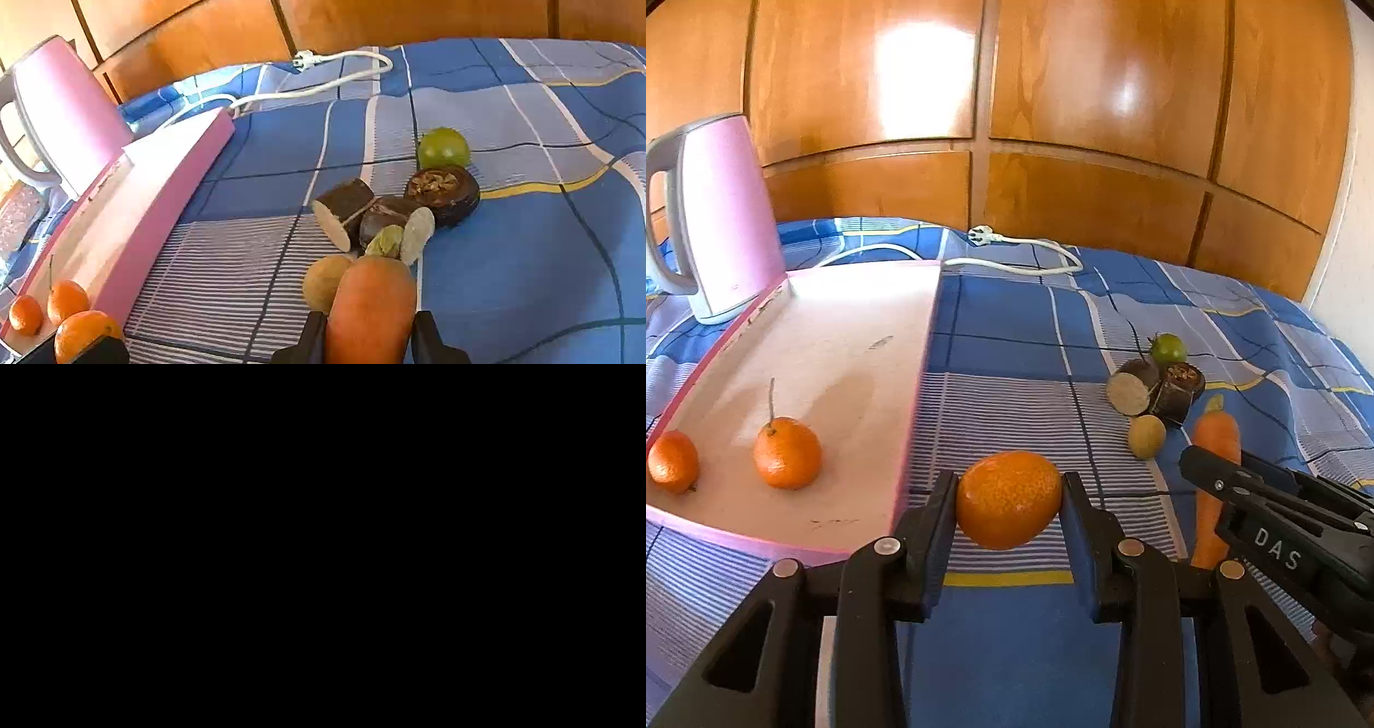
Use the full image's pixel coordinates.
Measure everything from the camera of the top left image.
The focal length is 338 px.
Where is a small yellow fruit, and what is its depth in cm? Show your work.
Pixel: (324, 281)
Edges: (309, 309), (335, 255)
Size in pixels = sqrt((335 - 309)**2 + (309 - 255)**2) = 60 px
Physical size ~ 2.9 cm
Distance from the camera = focal length * physical size / size in pixels = 338 * 2.9 / 60 = 16.3 cm
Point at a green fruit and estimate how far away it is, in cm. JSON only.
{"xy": [443, 147], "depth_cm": 20.0}
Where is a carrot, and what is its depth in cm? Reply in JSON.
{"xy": [363, 358], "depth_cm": 9.9}
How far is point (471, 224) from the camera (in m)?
0.180
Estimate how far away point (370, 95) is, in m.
0.313
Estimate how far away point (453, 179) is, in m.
0.178
